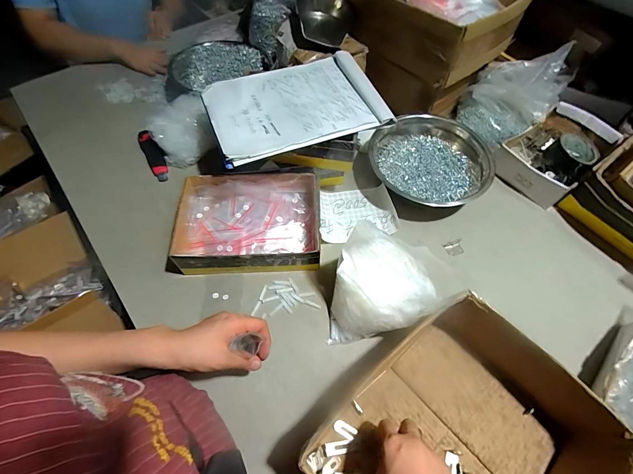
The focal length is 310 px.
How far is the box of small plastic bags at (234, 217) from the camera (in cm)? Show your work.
Endpoints: (173, 226), (319, 221)
Actual size ≈ 27.5 cm
Size in pixels = √((319 − 173)² + (226 − 221)²) = 146 px
Depth = focal length × actual size ÷ size in pixels = 310 × 27.5 ÷ 146 = 58.4 cm
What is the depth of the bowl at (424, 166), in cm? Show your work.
Endpoints: (369, 161), (494, 161)
Actual size ≈ 26.1 cm
Size in pixels = 494 − 369 = 125 px
Depth = focal length × actual size ÷ size in pixels = 310 × 26.1 ÷ 125 = 64.7 cm
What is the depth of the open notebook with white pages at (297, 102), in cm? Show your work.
Endpoints: (212, 128), (371, 84)
Actual size ≈ 30.6 cm
Size in pixels = √((371 − 212)² + (128 − 84)²) = 165 px
Depth = focal length × actual size ÷ size in pixels = 310 × 30.6 ÷ 165 = 57.5 cm
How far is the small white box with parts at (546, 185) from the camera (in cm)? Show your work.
Endpoints: (514, 189), (591, 113)
Actual size ≈ 24.0 cm
Size in pixels = √((591 − 514)² + (189 − 113)²) = 108 px
Depth = focal length × actual size ÷ size in pixels = 310 × 24.0 ÷ 108 = 68.9 cm
